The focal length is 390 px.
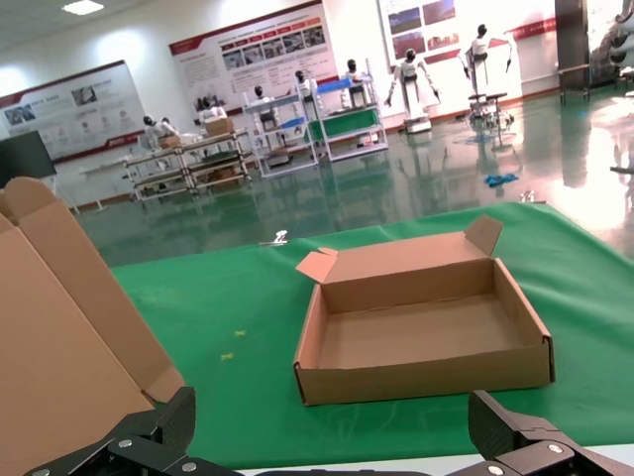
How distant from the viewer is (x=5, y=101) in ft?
16.979

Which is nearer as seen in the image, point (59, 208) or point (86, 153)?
point (59, 208)

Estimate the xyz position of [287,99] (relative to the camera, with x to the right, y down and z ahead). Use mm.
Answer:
(-426, -1904, 5263)

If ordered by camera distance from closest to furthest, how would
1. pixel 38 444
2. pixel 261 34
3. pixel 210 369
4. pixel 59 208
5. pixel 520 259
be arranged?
pixel 38 444
pixel 59 208
pixel 210 369
pixel 520 259
pixel 261 34

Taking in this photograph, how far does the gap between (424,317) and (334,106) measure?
514.9cm

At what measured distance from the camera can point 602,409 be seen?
32.7cm

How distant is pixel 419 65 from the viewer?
211.21 inches

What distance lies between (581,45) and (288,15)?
3857 mm

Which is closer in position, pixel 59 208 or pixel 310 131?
pixel 59 208

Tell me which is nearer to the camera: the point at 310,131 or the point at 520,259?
the point at 520,259

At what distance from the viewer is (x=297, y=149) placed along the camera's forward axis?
17.610ft

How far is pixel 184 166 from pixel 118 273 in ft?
15.311

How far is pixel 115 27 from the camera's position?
5.076 meters

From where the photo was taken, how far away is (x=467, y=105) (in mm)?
5572

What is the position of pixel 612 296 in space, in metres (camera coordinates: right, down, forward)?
(0.355, 0.068, 0.463)

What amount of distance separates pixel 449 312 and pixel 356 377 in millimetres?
189

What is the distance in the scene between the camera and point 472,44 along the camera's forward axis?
5.204 m

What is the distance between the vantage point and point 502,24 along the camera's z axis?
5.229 metres

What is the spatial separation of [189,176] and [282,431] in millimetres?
5328

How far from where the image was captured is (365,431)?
1.167ft

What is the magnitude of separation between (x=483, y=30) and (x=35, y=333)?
6.084 metres

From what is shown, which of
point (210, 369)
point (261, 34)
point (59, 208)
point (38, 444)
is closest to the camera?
point (38, 444)

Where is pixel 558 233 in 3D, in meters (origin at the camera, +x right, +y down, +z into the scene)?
(0.399, -0.011, 0.642)
